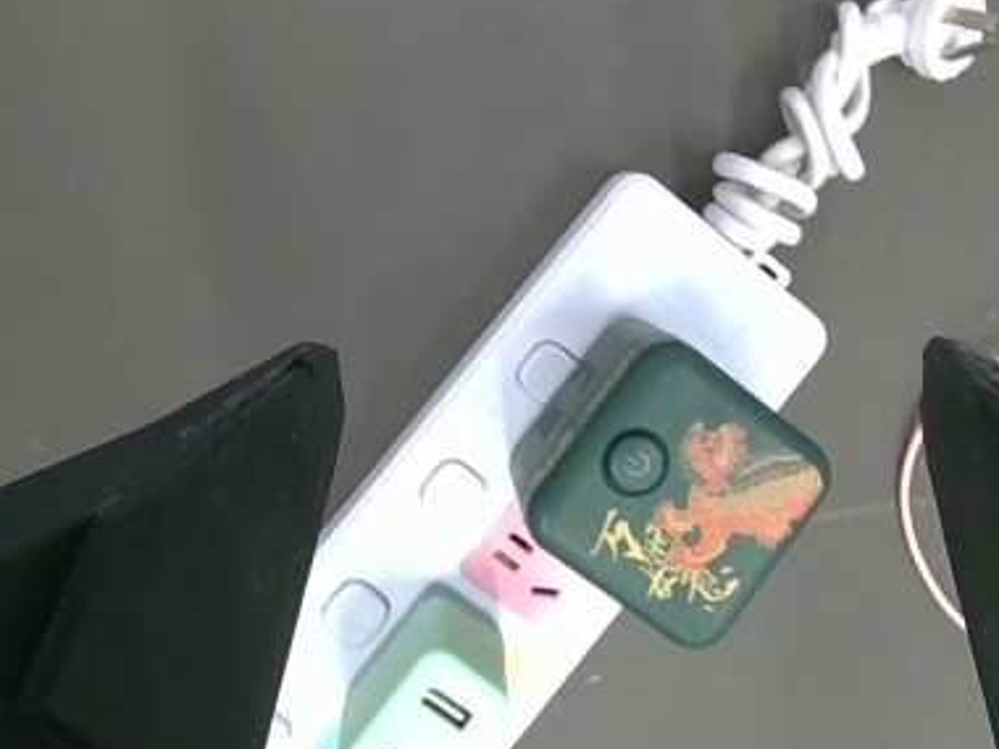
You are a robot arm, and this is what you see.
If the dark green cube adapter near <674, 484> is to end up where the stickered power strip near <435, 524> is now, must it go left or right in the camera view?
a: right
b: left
b
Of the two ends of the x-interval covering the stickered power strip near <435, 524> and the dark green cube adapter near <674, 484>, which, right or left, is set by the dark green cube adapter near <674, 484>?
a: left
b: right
b
